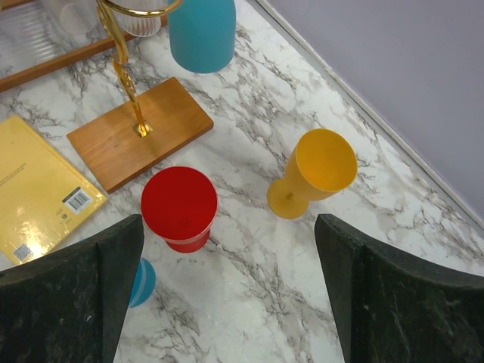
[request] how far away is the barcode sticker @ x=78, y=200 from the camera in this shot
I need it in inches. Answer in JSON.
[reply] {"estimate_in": 17.7}
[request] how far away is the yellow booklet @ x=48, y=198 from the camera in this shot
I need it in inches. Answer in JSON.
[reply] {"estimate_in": 17.5}
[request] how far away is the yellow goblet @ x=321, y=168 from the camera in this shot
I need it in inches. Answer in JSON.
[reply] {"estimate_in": 16.5}
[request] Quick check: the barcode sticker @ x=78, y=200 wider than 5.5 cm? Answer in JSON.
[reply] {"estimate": false}
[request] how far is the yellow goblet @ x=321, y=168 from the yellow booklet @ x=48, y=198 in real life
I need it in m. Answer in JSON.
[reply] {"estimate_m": 0.408}
